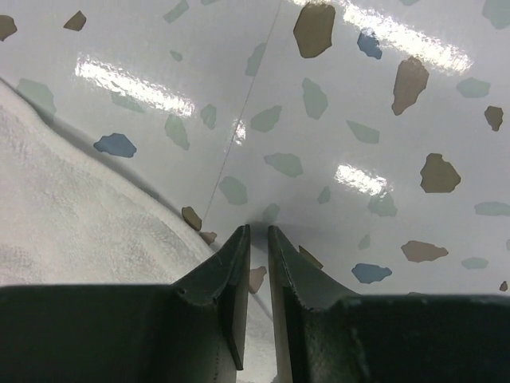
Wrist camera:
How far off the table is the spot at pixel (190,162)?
0.000 metres
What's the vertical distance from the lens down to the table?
0.128 metres
